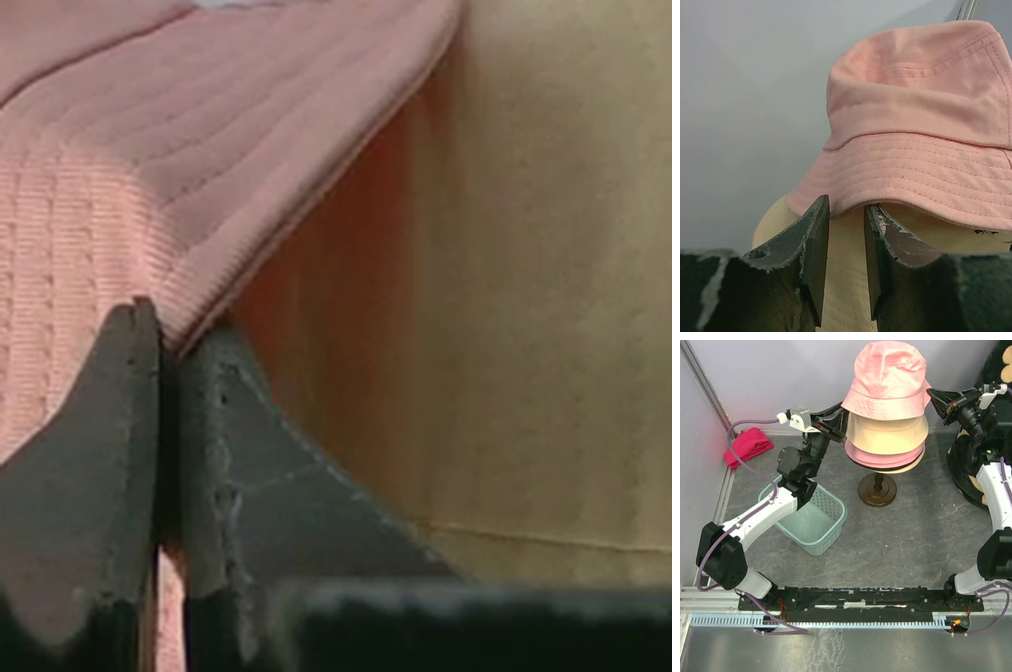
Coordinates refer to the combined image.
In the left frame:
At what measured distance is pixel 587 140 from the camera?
172 millimetres

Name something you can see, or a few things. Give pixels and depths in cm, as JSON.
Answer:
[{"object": "beige hat", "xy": [624, 229], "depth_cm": 16.6}]

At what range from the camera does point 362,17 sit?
6.84 inches

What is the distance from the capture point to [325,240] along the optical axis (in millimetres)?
171

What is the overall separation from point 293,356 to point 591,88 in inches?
2.11

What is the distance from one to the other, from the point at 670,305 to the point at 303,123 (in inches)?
1.95

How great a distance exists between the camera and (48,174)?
0.520ft

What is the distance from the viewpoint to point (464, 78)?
0.177m

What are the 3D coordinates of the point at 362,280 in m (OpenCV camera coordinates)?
(0.003, -0.008, 0.171)

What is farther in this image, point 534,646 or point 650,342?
point 650,342

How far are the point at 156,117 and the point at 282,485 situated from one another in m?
0.079

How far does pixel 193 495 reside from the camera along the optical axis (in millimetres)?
91

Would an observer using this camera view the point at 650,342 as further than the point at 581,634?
Yes

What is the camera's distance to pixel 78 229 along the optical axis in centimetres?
15.4

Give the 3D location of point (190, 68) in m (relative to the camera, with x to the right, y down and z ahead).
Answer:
(-0.020, -0.036, 0.170)

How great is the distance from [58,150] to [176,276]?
3.1 centimetres

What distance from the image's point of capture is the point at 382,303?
0.560 feet

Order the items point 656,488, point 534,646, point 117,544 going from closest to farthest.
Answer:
point 534,646 → point 117,544 → point 656,488
